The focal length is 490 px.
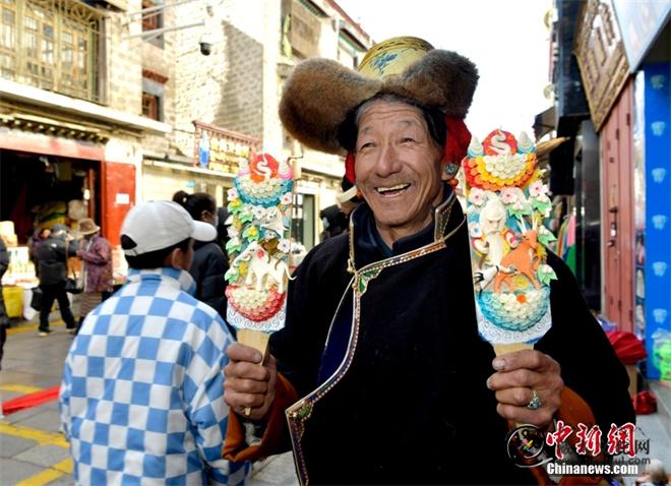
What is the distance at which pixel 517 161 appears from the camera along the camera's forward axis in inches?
51.3

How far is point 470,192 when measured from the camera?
1336 millimetres

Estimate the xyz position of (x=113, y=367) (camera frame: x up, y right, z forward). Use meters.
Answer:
(-0.48, -0.86, 1.92)

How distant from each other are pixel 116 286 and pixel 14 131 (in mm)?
3747

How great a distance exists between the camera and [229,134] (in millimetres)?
17266

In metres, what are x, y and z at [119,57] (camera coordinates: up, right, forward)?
(4.59, -5.35, 12.25)

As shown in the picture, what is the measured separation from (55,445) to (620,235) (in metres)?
6.16

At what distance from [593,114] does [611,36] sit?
99.3 inches

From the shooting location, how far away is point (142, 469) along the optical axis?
1.84m

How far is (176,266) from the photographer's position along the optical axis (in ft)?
6.97

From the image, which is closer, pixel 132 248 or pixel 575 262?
pixel 132 248

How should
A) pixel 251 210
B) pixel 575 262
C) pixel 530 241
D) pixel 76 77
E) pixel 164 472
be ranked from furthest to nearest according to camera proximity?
pixel 76 77, pixel 575 262, pixel 164 472, pixel 251 210, pixel 530 241

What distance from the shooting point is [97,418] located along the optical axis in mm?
1907

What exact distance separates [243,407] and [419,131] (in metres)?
1.02

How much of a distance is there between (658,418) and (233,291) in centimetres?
397

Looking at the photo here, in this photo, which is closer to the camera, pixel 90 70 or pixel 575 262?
pixel 575 262

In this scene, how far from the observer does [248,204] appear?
1.58 meters

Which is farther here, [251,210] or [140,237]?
[140,237]

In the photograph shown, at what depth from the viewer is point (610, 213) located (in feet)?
21.4

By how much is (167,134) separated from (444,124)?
48.2 ft

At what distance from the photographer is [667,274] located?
4.27 m

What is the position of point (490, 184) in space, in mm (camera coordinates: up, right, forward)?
(155, 412, 1316)

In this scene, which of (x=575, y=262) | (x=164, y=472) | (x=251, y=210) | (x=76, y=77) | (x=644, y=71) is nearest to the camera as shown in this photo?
(x=251, y=210)
